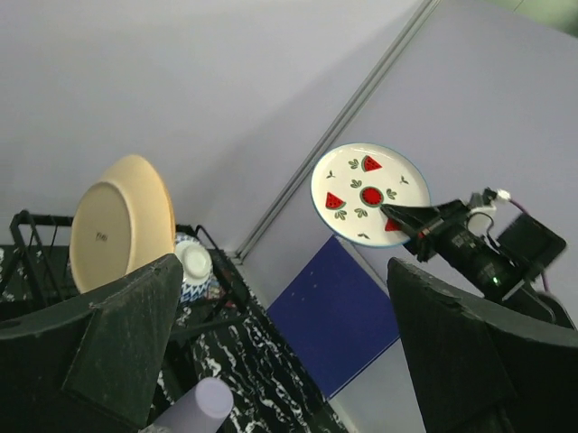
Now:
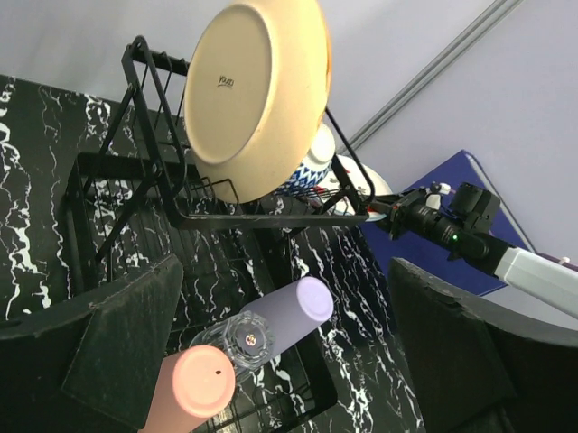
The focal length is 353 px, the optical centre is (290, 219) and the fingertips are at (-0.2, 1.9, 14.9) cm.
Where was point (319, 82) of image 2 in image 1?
[166, 236]
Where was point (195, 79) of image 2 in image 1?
[77, 235]
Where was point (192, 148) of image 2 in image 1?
[76, 286]
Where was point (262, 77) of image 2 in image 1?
[126, 234]
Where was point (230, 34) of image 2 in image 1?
[100, 203]
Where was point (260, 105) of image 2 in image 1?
[127, 255]
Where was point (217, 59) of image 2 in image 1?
[92, 222]
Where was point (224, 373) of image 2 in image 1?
out of view
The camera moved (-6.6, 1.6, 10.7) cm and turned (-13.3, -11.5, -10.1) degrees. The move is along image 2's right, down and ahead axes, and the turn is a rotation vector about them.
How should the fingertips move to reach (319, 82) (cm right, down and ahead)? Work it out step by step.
Match in image 1: (166, 236)
Lens distortion: small
Corrected for the turn = (166, 236) rotated by (13.3, 11.5, 10.1) degrees = (246, 139)
Disparity in x = 246 - 319 = -73 px
Pixels from centre = 246 - 290 = -44 px
Depth = (focal length * move right - pixels from centre * move ahead) / disparity = (353 * (-6.6) - (-44) * 10.7) / (-73) = (-2329.8 - (-470.8)) / (-73) = -1859 / (-73) = 25.5 cm
Right of the camera = (x - centre x) * depth / focal length = (319 - 290) * 25.5 / 353 = 2.1 cm
Down from the camera = (y - centre y) * depth / focal length = (82 - 219) * 25.5 / 353 = -9.9 cm
Offset = (right, down, depth) - fingertips = (2.1, -9.9, 25.5) - (-0.2, 1.9, 14.9) = (2.3, -11.8, 10.6) cm
Is that point where the fingertips would close? no
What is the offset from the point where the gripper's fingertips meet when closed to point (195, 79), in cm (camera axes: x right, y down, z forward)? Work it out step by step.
Match in image 1: (77, 235)
Lens distortion: small
Corrected for the turn = (77, 235) rotated by (13.3, 11.5, 10.1) degrees = (167, 125)
Disparity in y = 125 - 79 = 46 px
Pixels from centre = 125 - 219 = -94 px
Depth = (focal length * move down - pixels from centre * move ahead) / disparity = (353 * 1.6 - (-94) * 10.7) / 46 = (564.8 - (-1005.8)) / 46 = 1570.6 / 46 = 34.1 cm
Right of the camera = (x - centre x) * depth / focal length = (195 - 290) * 34.1 / 353 = -9.2 cm
Down from the camera = (y - centre y) * depth / focal length = (79 - 219) * 34.1 / 353 = -13.5 cm
Offset = (right, down, depth) - fingertips = (-9.2, -13.5, 34.1) - (-0.2, 1.9, 14.9) = (-9.0, -15.4, 19.2) cm
Is that point where the fingertips would close? no
